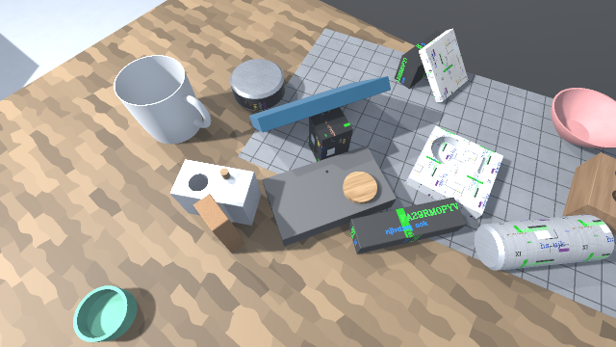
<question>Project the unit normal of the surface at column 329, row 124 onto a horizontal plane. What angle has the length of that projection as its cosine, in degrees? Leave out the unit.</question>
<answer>90</answer>
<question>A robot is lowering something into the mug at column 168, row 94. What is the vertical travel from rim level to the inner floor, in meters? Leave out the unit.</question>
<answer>0.086</answer>
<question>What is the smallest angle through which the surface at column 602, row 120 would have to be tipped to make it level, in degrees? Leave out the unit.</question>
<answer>48</answer>
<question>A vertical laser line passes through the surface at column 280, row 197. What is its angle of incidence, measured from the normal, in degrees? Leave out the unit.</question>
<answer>0</answer>
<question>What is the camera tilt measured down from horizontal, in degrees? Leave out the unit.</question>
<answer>62</answer>
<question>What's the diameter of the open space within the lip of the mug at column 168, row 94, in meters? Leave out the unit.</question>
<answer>0.087</answer>
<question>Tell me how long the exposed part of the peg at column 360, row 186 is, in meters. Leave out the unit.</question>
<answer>0.007</answer>
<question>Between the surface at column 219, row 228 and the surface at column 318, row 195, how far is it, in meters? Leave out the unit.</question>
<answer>0.132</answer>
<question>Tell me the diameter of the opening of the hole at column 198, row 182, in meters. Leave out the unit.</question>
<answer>0.023</answer>
